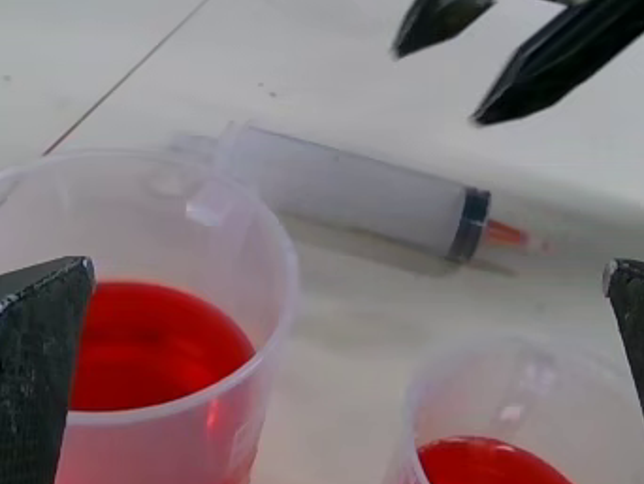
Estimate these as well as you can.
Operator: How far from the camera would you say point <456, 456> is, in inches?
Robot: Around 8.9 in
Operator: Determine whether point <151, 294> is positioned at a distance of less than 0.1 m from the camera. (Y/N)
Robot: N
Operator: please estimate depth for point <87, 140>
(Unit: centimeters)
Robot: Around 37.7 cm
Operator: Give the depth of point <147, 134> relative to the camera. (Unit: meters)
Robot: Around 0.388 m
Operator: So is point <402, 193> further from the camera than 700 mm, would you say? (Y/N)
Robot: N
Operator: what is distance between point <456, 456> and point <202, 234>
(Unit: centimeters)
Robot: Around 10.1 cm
